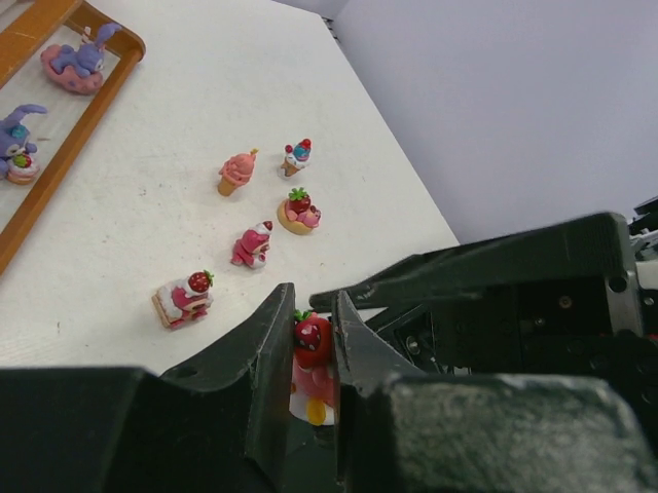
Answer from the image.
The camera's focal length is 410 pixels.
How far is the surface at 482,164 from the surface at 302,85, in inches? Tell me briefly.

I get 16.4 inches.

Camera distance of the surface at 124,330, in inches? Tell me briefly.

Close to 15.7 inches.

Compare the depth of the surface at 548,133 and the surface at 32,223. Which is farther? Tell me briefly.

The surface at 548,133 is further away.

How long would a straight line from the surface at 32,223 to the surface at 124,330 be, in inches? Tell me briefly.

Somewhere around 5.1 inches.

